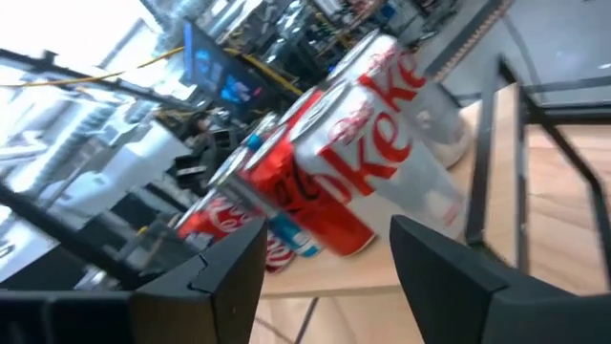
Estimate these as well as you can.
pointing at the silver can located at (376, 65): required horizontal and vertical move
Options: left 1.7 inches; down 2.0 inches | right 1.7 inches; up 2.0 inches | right 1.7 inches; down 2.0 inches | left 1.7 inches; up 2.0 inches
Answer: right 1.7 inches; up 2.0 inches
Is the silver can located at (376, 65) still farther away than 4 inches along the line the tool tip is pointing?
Options: No | Yes
Answer: Yes
sideways move needed to align with the silver lid located at (270, 142)?
Options: right 1.6 inches | left 1.6 inches
Answer: left 1.6 inches
If the hand keeps moving straight where it points, how far until the fingertips are level with the silver lid located at (270, 142)?
Options: 3.2 inches | 6.3 inches
Answer: 6.3 inches
